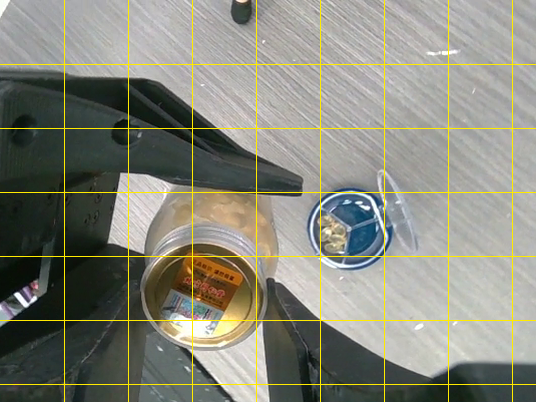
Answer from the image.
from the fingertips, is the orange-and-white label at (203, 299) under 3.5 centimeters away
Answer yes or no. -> yes
